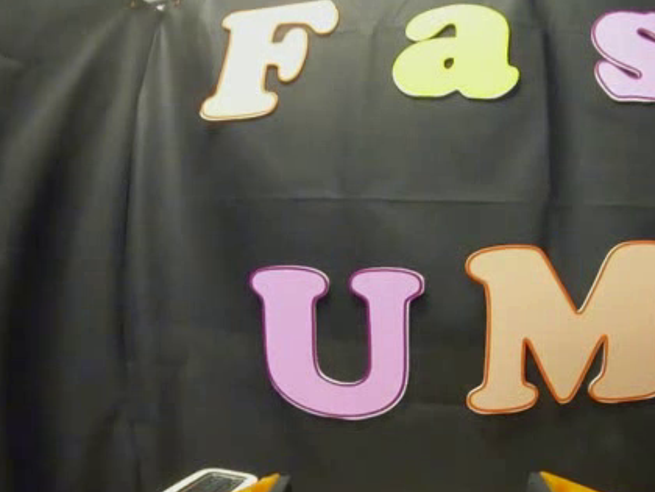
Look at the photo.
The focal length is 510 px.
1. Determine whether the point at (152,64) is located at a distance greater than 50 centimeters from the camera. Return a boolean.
True
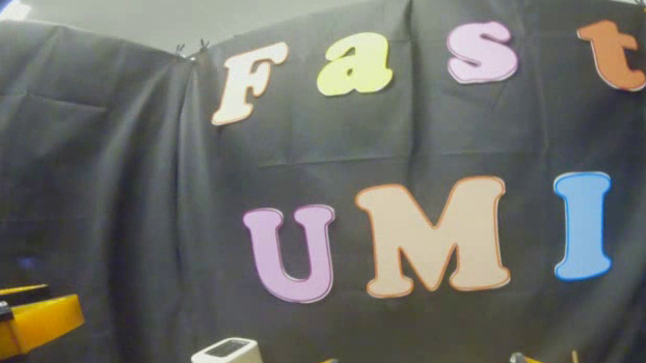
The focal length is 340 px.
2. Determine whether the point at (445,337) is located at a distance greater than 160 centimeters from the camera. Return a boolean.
False
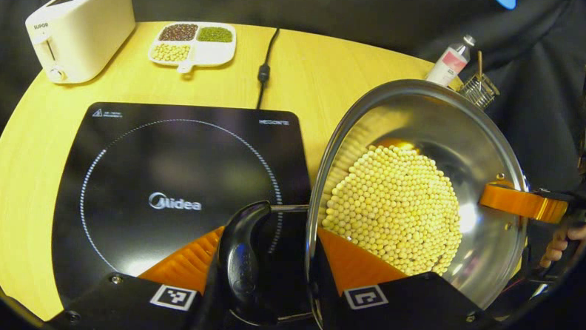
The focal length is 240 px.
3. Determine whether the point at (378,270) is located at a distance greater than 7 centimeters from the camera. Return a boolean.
True
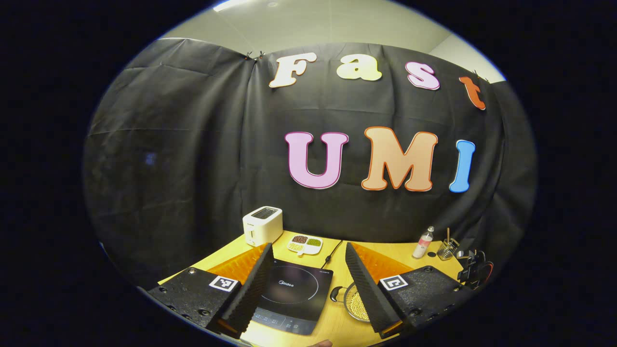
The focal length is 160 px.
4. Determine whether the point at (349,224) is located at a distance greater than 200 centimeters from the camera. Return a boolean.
False
